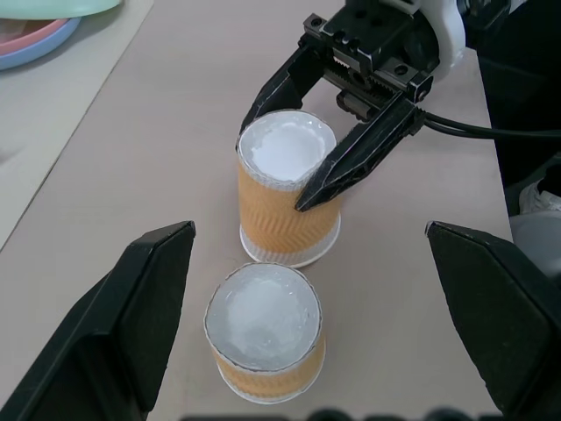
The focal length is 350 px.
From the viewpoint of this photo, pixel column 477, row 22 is 188 mm away.
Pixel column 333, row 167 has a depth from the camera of 175 mm.
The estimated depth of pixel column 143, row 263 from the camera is 70 mm.
